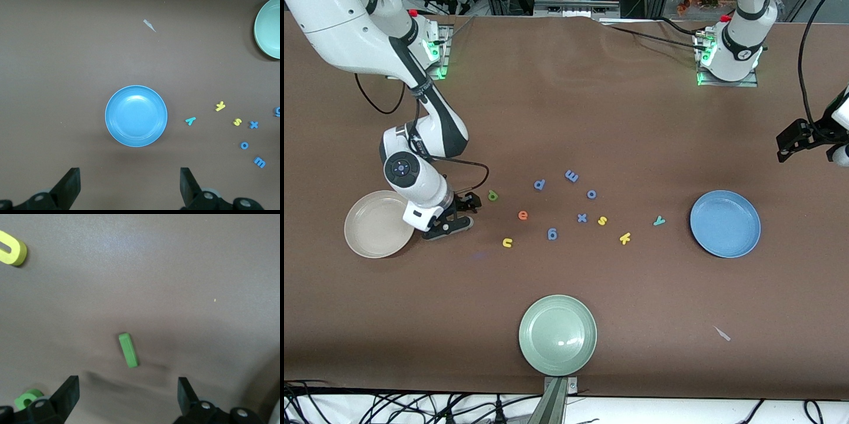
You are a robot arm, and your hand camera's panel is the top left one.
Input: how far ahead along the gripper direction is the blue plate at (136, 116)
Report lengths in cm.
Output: about 39.3 centimeters
